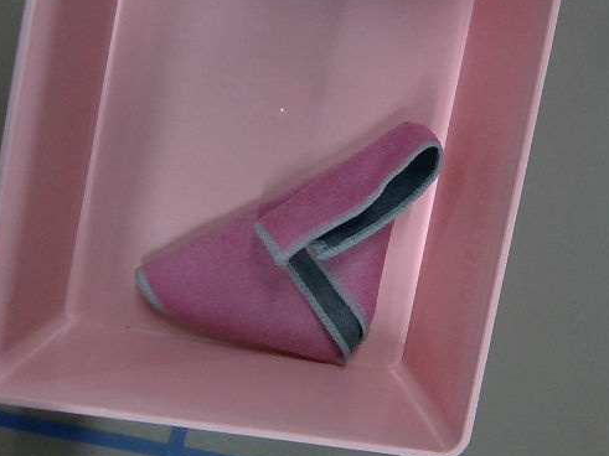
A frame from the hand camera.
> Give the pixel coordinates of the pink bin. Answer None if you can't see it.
(484,155)
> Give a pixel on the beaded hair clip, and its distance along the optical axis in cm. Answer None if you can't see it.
None
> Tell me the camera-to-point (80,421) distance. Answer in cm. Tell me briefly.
38.1 cm or so.
